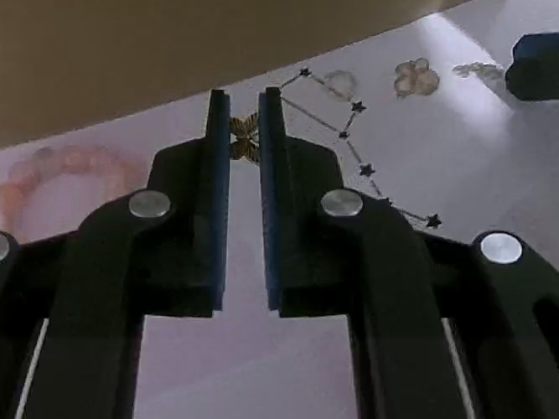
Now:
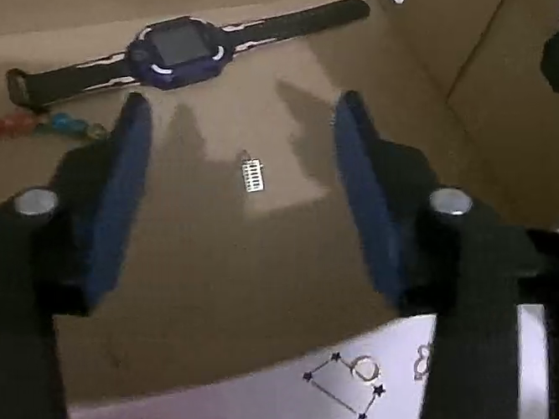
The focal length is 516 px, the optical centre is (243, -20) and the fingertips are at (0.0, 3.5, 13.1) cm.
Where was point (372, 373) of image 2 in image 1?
[349, 89]
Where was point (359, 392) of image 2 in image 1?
[337, 109]
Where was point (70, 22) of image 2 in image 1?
out of view
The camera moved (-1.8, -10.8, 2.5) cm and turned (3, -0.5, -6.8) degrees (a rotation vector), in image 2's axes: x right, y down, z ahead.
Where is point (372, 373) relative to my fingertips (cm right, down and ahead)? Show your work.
Match in image 1: (349, 89)
Lens distortion: too large to triangulate
Estimated depth: about 16.5 cm
Right of the camera: about 5.4 cm
Down from the camera: about 16.5 cm
Offset = (right, down, depth) - fingertips = (5.4, 16.5, 16.5) - (0.0, 3.5, 13.1) = (5.4, 13.0, 3.4) cm
Is that point where the fingertips would close? no
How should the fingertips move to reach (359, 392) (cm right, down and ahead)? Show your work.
Match in image 1: (337, 109)
Lens distortion: too large to triangulate
Estimated depth: about 15.8 cm
Right of the camera: about 4.8 cm
Down from the camera: about 17.0 cm
Offset = (right, down, depth) - fingertips = (4.8, 17.0, 15.8) - (0.0, 3.5, 13.1) = (4.8, 13.5, 2.7) cm
Is that point where the fingertips would close? no
